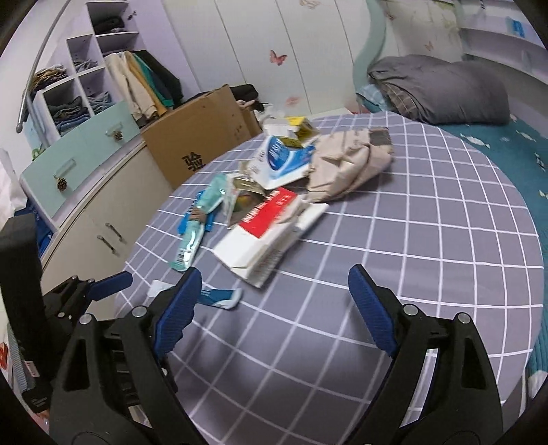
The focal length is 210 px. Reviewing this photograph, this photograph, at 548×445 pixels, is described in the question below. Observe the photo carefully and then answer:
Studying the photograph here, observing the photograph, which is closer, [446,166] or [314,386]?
[314,386]

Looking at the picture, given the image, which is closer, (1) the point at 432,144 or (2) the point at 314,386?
(2) the point at 314,386

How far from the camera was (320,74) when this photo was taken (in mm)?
1256

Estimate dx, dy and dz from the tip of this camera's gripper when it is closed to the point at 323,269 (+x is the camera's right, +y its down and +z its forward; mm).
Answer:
(38, 11, 36)

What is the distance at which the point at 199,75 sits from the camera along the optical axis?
4.172ft

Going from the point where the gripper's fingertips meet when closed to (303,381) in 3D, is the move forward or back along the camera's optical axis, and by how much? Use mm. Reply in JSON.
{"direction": "back", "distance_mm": 27}

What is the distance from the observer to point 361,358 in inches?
4.01

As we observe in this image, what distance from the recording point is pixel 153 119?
106.6cm

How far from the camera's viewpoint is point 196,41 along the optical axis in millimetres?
1085

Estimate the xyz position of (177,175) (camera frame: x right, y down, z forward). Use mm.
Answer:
(-528, -190, 1045)

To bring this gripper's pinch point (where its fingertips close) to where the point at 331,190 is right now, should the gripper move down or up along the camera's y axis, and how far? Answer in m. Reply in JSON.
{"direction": "up", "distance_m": 0.057}

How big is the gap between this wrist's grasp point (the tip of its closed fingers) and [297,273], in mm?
47

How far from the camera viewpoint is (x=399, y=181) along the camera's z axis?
208mm

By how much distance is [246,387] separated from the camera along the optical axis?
0.351 ft

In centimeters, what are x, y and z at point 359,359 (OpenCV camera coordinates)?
(5.4, 9.5, 10.2)

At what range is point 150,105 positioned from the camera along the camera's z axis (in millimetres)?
954

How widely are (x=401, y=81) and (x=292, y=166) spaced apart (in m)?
1.017

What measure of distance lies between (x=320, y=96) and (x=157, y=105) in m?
1.117

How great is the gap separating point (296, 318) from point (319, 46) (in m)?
1.584

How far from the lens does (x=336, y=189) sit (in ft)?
0.667

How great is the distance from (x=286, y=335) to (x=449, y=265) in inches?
5.42

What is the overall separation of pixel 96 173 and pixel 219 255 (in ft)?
3.153

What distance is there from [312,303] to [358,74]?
159.0 cm

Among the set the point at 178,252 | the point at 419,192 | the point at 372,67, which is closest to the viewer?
the point at 419,192

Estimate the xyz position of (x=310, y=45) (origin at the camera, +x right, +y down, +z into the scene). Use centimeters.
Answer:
(24.1, -114.5, 111.1)

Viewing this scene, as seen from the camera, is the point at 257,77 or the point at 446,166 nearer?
the point at 446,166

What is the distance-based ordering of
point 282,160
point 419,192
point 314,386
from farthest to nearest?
1. point 282,160
2. point 419,192
3. point 314,386
